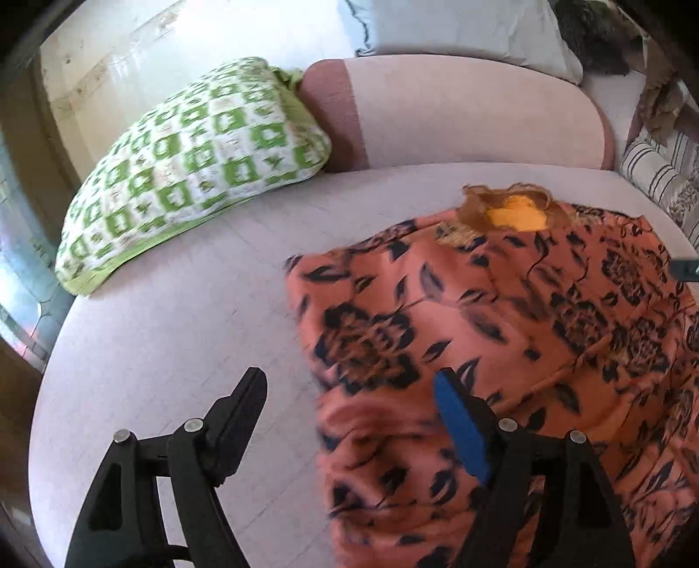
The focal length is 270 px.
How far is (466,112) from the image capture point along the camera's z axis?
36.9 centimetres

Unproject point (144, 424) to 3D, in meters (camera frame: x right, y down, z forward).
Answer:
(-0.222, 0.136, 0.204)

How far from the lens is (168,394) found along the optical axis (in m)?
0.222

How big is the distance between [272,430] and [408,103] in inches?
19.96

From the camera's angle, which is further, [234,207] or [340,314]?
[234,207]

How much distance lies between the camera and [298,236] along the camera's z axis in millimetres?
318

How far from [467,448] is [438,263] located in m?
0.154

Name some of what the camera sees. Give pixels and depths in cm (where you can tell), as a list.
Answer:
- striped cushion [660, 175]
- pink bolster [459, 114]: 37.2 cm
- bed [175, 332]: 26.1 cm

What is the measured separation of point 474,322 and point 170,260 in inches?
15.08

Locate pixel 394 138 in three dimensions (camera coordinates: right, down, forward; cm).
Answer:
(7.9, -28.2, 40.4)

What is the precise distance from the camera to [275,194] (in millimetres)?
371

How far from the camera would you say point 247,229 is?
0.334m

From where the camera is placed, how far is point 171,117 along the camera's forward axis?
23.4 centimetres

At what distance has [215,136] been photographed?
0.257m

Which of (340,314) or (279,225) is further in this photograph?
(279,225)

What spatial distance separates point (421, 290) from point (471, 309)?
1.62 inches

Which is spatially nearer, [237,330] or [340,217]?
[237,330]

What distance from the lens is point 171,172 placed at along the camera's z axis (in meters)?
0.256
